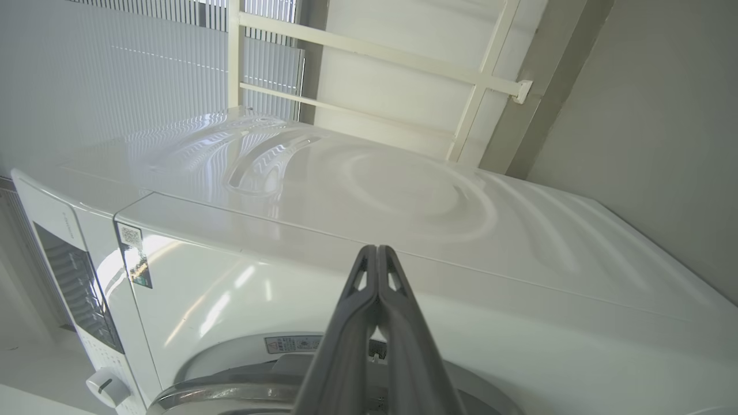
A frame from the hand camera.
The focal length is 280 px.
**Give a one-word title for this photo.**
Laundry

**Tell me: the spot at (259, 290) or the spot at (644, 121), which is nearer the camera? Answer in a sentence.**
The spot at (259, 290) is closest.

**The spot at (511, 85) nearer to the lens than the spot at (222, 214)?**
no

**Range to the washing machine located at (403, 196)? Tell me briefly.**
About 38.1 cm.

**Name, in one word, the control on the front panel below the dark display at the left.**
Knob

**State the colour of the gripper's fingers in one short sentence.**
The gripper's fingers are dark grey.

